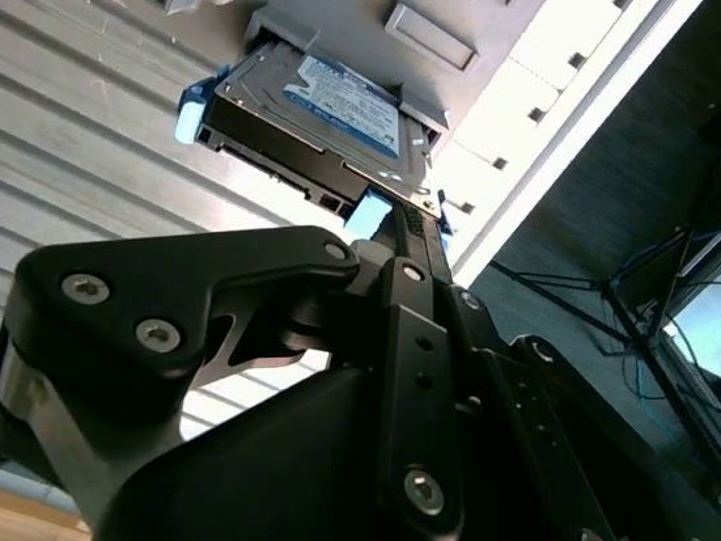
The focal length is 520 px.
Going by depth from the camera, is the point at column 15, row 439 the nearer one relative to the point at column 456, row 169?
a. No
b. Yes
b
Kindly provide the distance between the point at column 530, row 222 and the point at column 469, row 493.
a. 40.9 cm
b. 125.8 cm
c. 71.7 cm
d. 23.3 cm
b
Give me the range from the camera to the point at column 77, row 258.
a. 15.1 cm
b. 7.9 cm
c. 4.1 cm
b
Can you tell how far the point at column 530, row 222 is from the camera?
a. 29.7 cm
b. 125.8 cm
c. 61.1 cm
b
